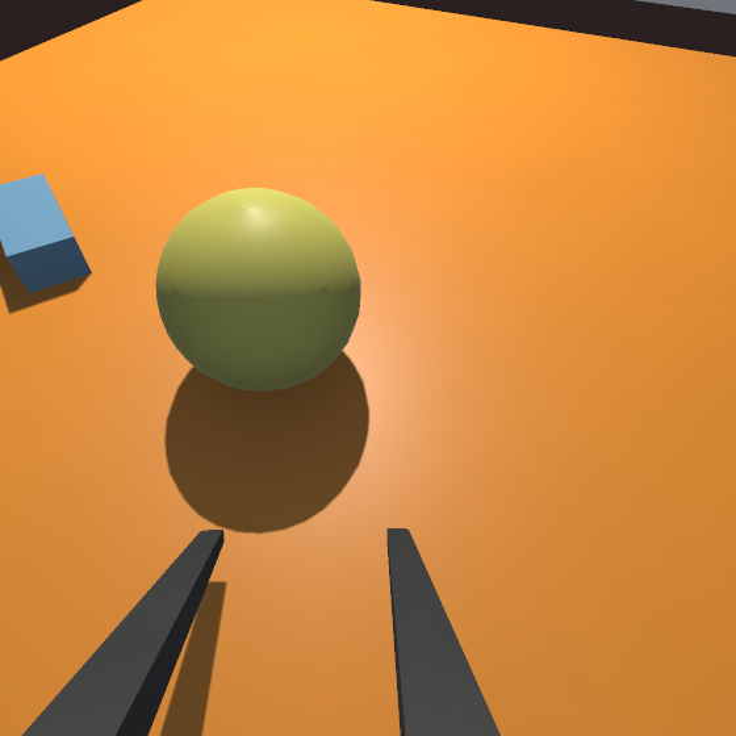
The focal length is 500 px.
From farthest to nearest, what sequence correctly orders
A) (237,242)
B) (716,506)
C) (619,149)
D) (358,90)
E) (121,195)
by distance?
(358,90), (619,149), (121,195), (716,506), (237,242)

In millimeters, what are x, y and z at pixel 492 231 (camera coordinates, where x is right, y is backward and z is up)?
(62, -254, 68)

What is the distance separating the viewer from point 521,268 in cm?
23.6

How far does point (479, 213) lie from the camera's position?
0.865 ft

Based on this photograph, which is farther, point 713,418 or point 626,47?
point 626,47

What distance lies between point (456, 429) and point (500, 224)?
0.130 meters

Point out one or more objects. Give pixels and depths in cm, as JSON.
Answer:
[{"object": "block", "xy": [38, 235], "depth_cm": 21.0}, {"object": "ball", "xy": [258, 289], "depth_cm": 13.9}]

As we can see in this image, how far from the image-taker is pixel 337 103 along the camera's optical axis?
1.125 ft

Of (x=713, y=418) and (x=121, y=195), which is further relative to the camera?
(x=121, y=195)

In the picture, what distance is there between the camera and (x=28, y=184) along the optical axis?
0.767 feet

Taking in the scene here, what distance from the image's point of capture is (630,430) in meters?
0.180

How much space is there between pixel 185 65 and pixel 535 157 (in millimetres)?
267

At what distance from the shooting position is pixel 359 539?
0.152 m

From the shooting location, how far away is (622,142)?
31.9cm

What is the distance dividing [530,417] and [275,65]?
1.124 ft

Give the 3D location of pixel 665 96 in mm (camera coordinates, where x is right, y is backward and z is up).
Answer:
(216, -366, 197)

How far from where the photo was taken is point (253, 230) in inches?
5.52

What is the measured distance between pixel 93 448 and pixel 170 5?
473 millimetres
